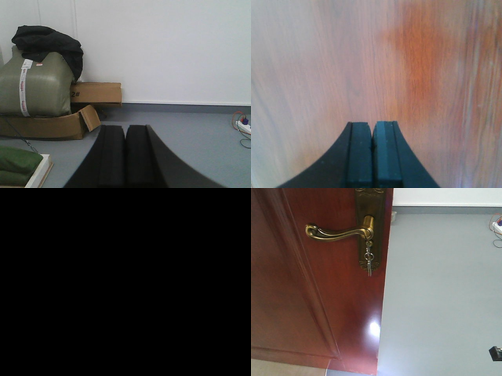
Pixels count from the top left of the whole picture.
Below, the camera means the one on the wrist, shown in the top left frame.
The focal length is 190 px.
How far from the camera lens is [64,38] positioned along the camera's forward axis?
167.7cm

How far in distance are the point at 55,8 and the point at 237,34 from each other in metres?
1.688

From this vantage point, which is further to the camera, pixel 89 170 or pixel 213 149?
pixel 213 149

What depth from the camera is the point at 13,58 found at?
5.411 ft

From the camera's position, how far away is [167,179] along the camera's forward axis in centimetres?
6.9

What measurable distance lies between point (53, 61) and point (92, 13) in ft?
1.914

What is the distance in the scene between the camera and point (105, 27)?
72.22 inches

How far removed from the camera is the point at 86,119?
159.2 cm

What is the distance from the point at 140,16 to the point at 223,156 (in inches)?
52.88

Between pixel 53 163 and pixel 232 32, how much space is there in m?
1.862

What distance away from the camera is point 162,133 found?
1.721 meters

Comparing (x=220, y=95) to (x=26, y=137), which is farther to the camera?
(x=220, y=95)

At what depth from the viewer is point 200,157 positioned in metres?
1.434

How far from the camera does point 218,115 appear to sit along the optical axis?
6.707 ft

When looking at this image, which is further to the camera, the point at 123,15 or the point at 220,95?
the point at 220,95

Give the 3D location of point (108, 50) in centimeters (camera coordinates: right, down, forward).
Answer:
(-17.0, -36.6, 190.8)

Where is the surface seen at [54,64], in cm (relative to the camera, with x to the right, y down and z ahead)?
(-58.2, -19.3, 160.1)
